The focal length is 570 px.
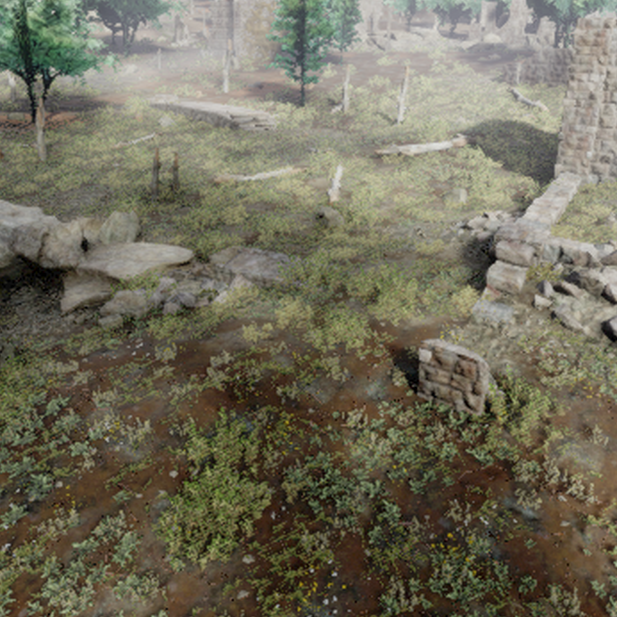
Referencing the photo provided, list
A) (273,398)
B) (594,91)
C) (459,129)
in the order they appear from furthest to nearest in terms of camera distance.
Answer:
(459,129) → (594,91) → (273,398)

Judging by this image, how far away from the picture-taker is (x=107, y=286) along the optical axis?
1739 centimetres

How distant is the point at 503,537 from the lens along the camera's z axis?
922 cm

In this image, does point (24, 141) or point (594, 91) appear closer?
point (594, 91)

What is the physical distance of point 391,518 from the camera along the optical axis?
373 inches

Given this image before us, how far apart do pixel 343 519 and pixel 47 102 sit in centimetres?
5132

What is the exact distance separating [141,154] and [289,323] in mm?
23982

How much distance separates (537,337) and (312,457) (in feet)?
18.9

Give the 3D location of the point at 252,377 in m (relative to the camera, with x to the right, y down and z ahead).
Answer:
(-1.09, 1.29, 11.86)

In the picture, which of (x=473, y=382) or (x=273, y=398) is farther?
(x=273, y=398)

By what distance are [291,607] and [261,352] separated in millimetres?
5307

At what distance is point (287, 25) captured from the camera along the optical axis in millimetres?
39470

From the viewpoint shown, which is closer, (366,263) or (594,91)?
(366,263)

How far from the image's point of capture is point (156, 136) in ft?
123

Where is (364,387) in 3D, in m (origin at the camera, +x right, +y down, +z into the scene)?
(1.16, 1.52, 11.79)

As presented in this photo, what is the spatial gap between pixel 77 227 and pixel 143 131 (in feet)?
76.8

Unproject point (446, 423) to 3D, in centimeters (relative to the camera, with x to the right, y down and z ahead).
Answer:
(263, 209, 1106)

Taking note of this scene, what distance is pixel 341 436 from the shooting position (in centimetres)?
1091

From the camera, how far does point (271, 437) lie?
10942 millimetres

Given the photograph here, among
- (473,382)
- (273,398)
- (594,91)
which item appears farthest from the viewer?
(594,91)

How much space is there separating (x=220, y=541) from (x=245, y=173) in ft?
63.4

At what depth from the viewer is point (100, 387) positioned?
478 inches

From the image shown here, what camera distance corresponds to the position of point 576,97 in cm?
2086
